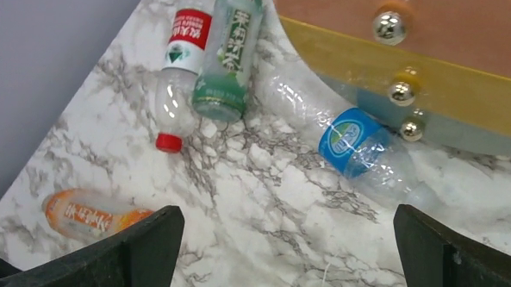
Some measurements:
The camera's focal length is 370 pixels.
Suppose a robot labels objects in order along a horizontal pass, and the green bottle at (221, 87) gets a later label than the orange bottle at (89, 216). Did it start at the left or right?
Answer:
Left
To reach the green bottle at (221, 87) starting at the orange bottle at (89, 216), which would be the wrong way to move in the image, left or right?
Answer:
Left
